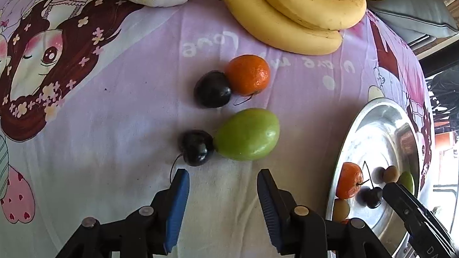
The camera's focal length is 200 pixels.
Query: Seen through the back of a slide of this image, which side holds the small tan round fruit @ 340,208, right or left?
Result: Left
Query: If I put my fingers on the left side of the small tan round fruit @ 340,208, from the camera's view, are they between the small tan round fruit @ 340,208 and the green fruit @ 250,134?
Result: Yes
